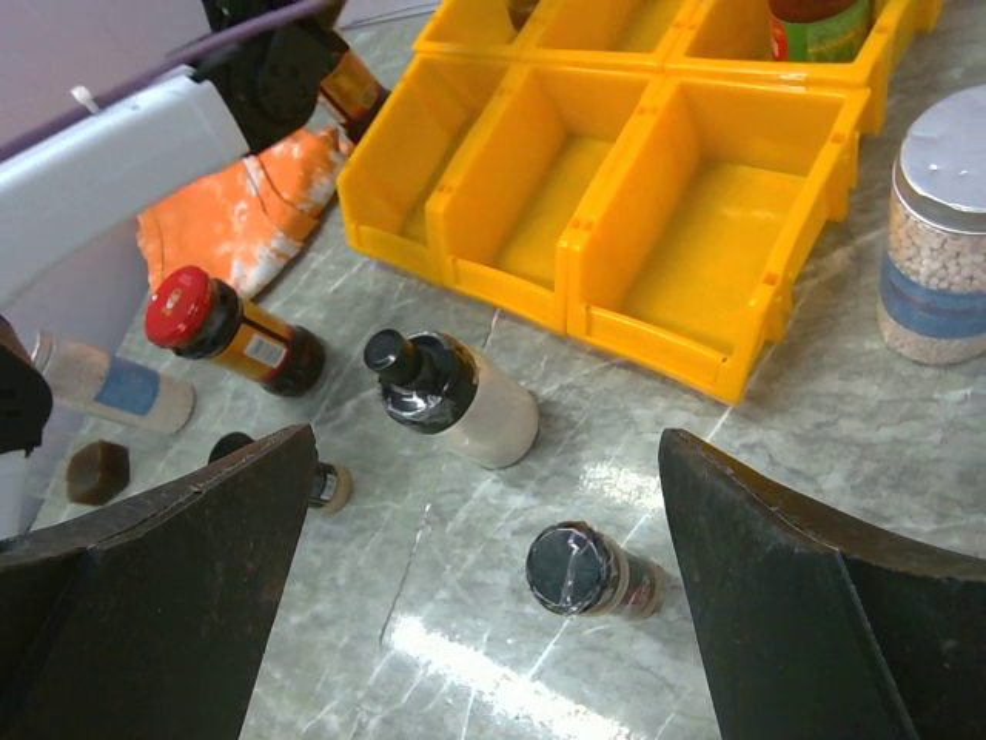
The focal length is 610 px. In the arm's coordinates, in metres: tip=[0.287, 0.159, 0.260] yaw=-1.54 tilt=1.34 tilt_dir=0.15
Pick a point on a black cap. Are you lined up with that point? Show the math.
Black cap: at (392, 355)
Spot straight below the gripper: (699, 562)
Error right in the image ≈ -0.115 m
Error up in the image ≈ 0.095 m
Image right, in the arm's axes = (cos(yaw), sin(yaw)) = (cos(-1.54), sin(-1.54)) = (0.031, -1.000)
Image up, in the arm's axes = (-sin(yaw), cos(yaw)) = (1.000, 0.031)
Move = error right * image right + error up * image up = -0.115 * (0.031, -1.000) + 0.095 * (1.000, 0.031) = (0.091, 0.118) m
Goal = tip + move = (0.287, 0.159) + (0.091, 0.118) = (0.378, 0.277) m
Distance to move = sqrt(0.091^2 + 0.118^2) = 0.149 m
Lined up (within 0.02 m)? 0.149 >= 0.02, so no
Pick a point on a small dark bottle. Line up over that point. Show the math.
Small dark bottle: at (442, 389)
Spot straight below the gripper: (699, 562)
Error right in the image ≈ -0.105 m
Error up in the image ≈ 0.085 m
Image right, in the arm's axes = (cos(yaw), sin(yaw)) = (cos(-1.54), sin(-1.54)) = (0.031, -1.000)
Image up, in the arm's axes = (-sin(yaw), cos(yaw)) = (1.000, 0.031)
Move = error right * image right + error up * image up = -0.105 * (0.031, -1.000) + 0.085 * (1.000, 0.031) = (0.082, 0.108) m
Goal = tip + move = (0.287, 0.159) + (0.082, 0.108) = (0.369, 0.267) m
Distance to move = sqrt(0.082^2 + 0.108^2) = 0.136 m
Already lined up (within 0.02 m)? 0.136 >= 0.02, so no
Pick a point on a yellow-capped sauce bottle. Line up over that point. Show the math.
Yellow-capped sauce bottle: at (809, 30)
Spot straight below the gripper: (699, 562)
Error right in the image ≈ 0.118 m
Error up in the image ≈ 0.275 m
Image right, in the arm's axes = (cos(yaw), sin(yaw)) = (cos(-1.54), sin(-1.54)) = (0.031, -1.000)
Image up, in the arm's axes = (-sin(yaw), cos(yaw)) = (1.000, 0.031)
Move = error right * image right + error up * image up = 0.118 * (0.031, -1.000) + 0.275 * (1.000, 0.031) = (0.279, -0.109) m
Goal = tip + move = (0.287, 0.159) + (0.279, -0.109) = (0.566, 0.050) m
Distance to move = sqrt(0.279^2 + (-0.109)^2) = 0.300 m
Already lined up (within 0.02 m)? 0.300 >= 0.02, so no
